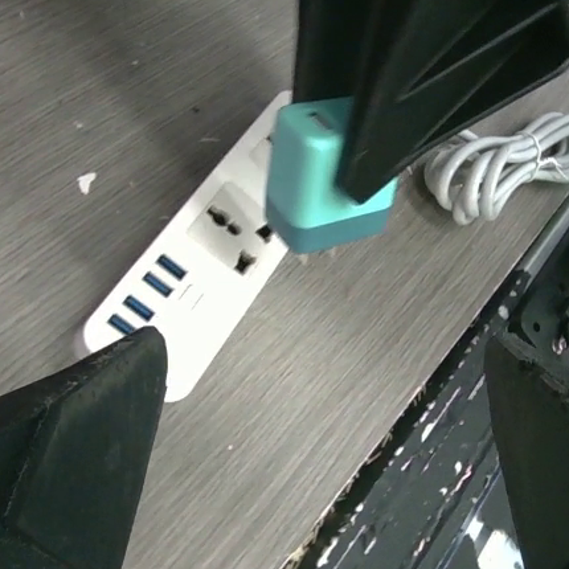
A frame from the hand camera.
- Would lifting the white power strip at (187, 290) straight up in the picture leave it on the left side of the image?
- Yes
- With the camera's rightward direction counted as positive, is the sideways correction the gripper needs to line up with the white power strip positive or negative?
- Negative
